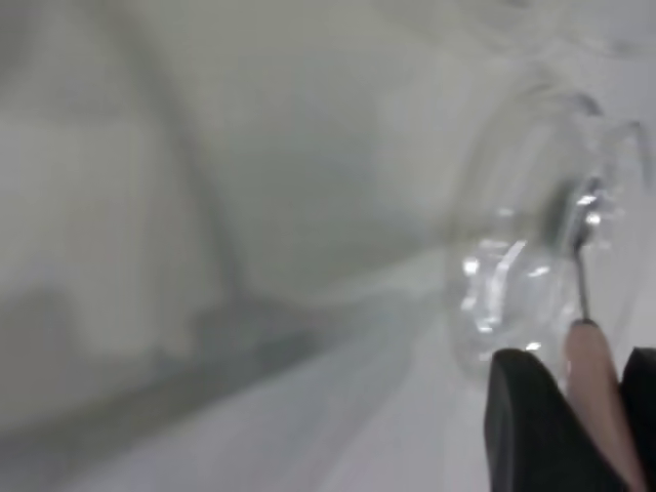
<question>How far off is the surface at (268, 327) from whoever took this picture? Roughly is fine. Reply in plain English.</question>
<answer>The depth is 116 mm.</answer>
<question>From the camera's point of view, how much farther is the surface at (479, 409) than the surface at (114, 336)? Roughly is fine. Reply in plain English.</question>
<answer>by 95 mm</answer>
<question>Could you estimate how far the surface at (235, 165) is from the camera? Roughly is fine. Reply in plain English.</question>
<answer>That's 104 mm.</answer>
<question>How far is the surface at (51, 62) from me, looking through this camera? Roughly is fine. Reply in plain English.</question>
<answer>I'd estimate 80 mm.</answer>
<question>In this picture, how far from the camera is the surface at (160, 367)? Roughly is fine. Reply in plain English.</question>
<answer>Looks like 100 mm.</answer>
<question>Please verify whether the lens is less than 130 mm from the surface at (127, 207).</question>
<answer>yes</answer>
